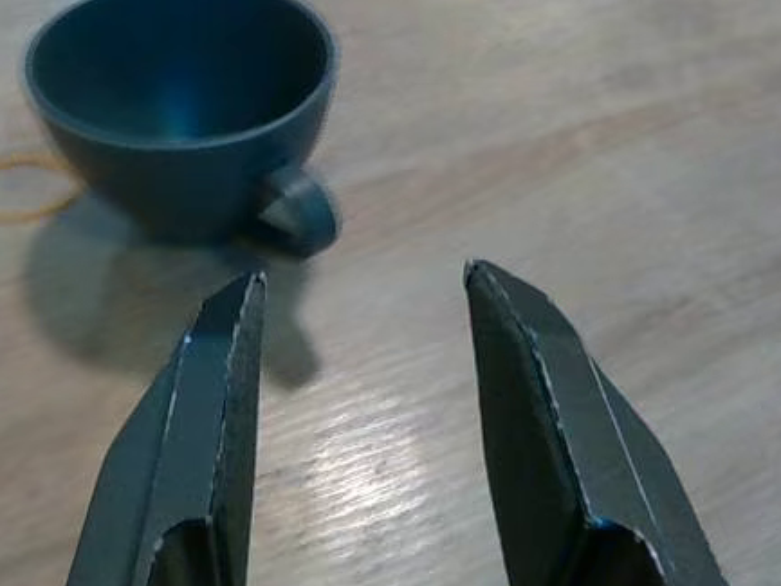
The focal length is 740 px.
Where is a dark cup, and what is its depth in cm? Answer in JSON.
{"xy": [181, 100], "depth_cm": 27.0}
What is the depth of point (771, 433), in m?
0.20
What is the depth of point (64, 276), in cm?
24.0
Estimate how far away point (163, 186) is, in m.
0.21
